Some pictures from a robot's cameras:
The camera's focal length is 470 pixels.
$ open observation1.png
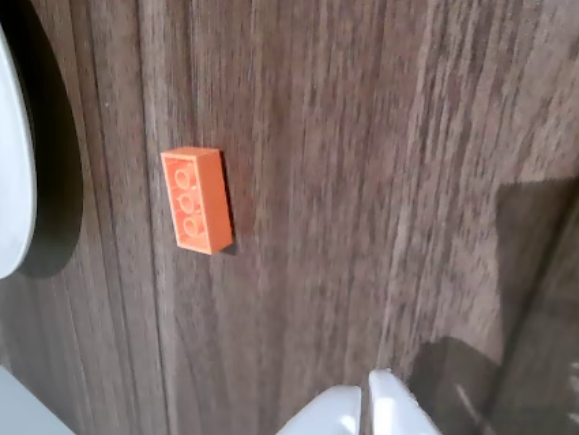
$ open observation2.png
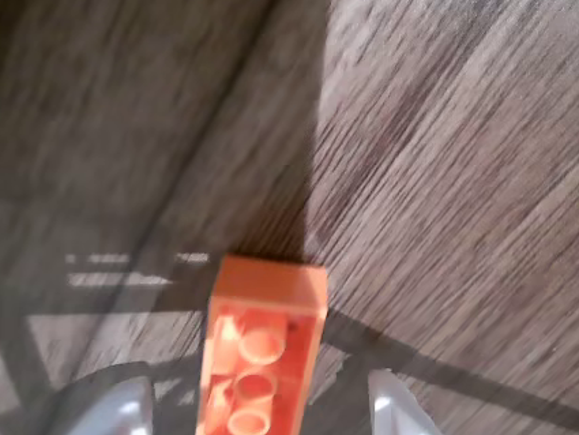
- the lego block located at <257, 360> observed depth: 2.7 inches
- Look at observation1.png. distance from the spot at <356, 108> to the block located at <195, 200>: 2.6 inches
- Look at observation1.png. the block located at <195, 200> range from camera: 6.4 inches
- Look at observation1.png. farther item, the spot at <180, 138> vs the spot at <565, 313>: The spot at <180, 138>
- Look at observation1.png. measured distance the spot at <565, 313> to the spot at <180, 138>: 5.3 inches
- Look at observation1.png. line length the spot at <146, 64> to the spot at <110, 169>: 2.3 inches
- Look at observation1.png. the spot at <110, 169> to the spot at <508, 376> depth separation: 3.5 inches
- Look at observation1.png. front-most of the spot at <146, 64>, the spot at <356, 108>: The spot at <356, 108>
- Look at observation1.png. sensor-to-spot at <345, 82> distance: 5.0 inches
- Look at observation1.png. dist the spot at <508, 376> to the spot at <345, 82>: 3.5 inches
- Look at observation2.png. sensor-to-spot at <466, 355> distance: 3.2 inches
